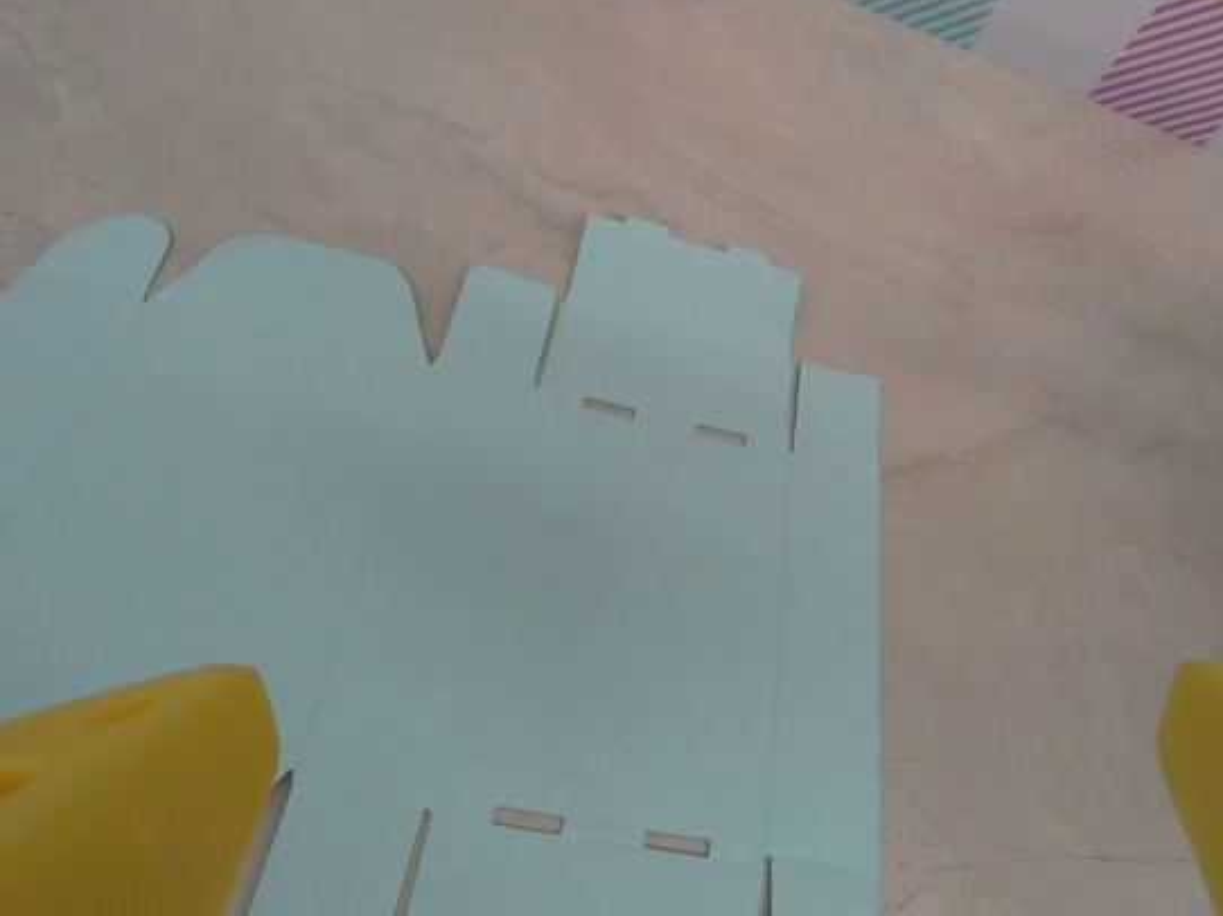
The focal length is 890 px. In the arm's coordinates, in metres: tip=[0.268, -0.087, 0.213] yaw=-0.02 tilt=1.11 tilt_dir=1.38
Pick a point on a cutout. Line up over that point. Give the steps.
Cutout: at (508, 815)
Going straight down, the gripper lands at: (494, 903)
Error right in the image: about 0.001 m
Error up in the image: about 0.023 m
Image right, in the arm's axes = (cos(yaw), sin(yaw)) = (cos(-0.02), sin(-0.02)) = (1.000, -0.020)
Image up, in the arm's axes = (-sin(yaw), cos(yaw)) = (0.020, 1.000)
Move = error right * image right + error up * image up = 0.001 * (1.000, -0.020) + 0.023 * (0.020, 1.000) = (0.001, 0.023) m
Target = tip + move = (0.268, -0.087) + (0.001, 0.023) = (0.269, -0.064) m
Length of the move = sqrt(0.001^2 + 0.023^2) = 0.023 m
Lined up already (within 0.02 m)? 0.023 >= 0.02, so no
